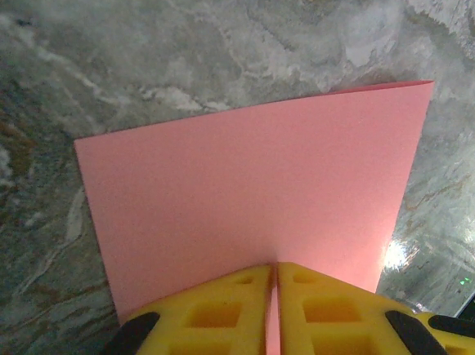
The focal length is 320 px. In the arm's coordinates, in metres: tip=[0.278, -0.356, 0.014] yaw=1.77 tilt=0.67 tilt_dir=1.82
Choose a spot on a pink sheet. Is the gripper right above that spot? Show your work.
Pink sheet: pixel (199, 199)
Going straight down, the gripper lands at: (269, 279)
Error right in the picture ~ -0.019 m
Error up in the picture ~ 0.036 m
Picture right, in the arm's axes = (cos(yaw), sin(yaw)) = (cos(1.77), sin(1.77)) = (-0.198, 0.980)
Picture up, in the arm's axes = (-sin(yaw), cos(yaw)) = (-0.980, -0.198)
Move = error right * picture right + error up * picture up = -0.019 * (-0.198, 0.980) + 0.036 * (-0.980, -0.198) = (-0.032, -0.026) m
Target = tip + move = (0.278, -0.356) + (-0.032, -0.026) = (0.246, -0.382) m
Length of the move = sqrt((-0.032)**2 + (-0.026)**2) = 0.041 m
Lined up (within 0.02 m)? 0.041 >= 0.02, so no
